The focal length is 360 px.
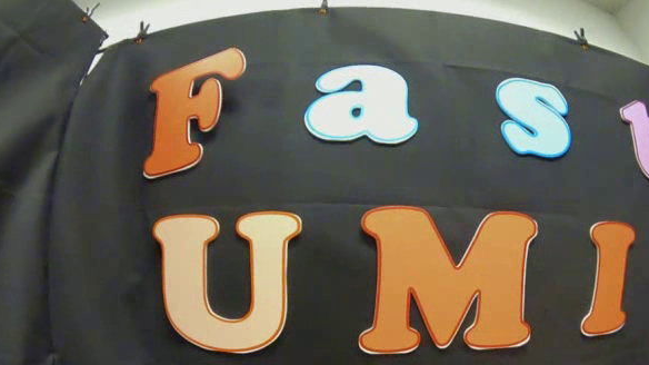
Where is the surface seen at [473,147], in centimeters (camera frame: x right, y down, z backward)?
(29.4, -9.3, -67.5)

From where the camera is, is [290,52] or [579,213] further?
[290,52]

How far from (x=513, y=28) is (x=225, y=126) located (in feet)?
2.47

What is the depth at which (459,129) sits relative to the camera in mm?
690

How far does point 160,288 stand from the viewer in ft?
2.24

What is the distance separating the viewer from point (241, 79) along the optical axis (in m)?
0.77

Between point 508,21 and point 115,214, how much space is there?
111.8 cm

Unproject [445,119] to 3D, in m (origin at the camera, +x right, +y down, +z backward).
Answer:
(0.240, -0.157, -0.700)

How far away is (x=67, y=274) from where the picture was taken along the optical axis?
0.65 metres

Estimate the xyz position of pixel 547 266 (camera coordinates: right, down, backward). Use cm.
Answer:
(44.7, 16.7, -59.5)

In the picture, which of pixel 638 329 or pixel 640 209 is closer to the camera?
pixel 638 329

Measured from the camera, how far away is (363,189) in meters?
0.69

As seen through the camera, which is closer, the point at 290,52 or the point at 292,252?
the point at 292,252

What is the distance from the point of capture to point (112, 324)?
64.6cm

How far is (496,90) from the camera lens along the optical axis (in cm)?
71.2

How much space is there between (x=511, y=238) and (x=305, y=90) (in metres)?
0.55

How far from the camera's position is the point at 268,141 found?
732mm

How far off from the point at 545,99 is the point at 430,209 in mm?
421

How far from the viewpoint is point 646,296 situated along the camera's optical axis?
0.55 m

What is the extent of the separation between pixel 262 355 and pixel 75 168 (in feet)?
2.24

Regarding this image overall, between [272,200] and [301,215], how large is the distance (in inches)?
2.64
